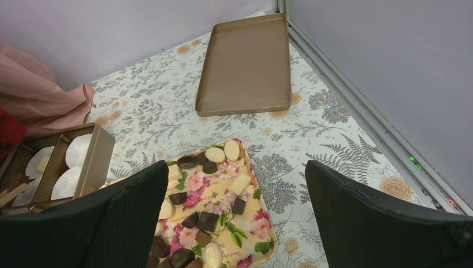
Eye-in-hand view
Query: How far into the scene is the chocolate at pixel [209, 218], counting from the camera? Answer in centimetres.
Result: Its depth is about 37.0 cm.
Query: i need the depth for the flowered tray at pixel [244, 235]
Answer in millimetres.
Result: 363 mm, roughly.
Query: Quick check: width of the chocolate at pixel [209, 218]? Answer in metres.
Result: Just about 0.028 m.
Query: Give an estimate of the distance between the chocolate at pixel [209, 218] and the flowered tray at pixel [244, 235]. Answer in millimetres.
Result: That's roughly 59 mm.
